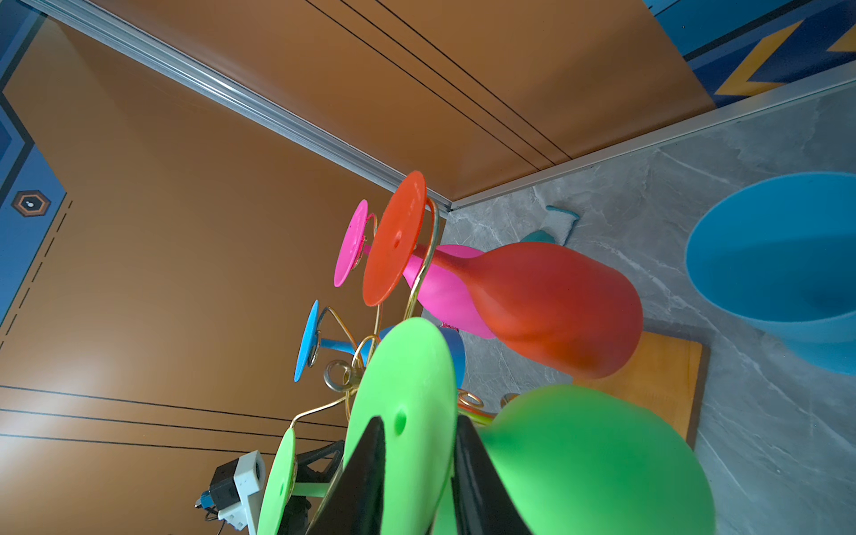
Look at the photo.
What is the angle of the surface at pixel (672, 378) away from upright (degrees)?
Approximately 88 deg.

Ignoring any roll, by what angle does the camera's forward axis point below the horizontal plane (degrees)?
Approximately 28 deg.

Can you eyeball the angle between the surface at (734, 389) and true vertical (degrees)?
Approximately 90 deg.

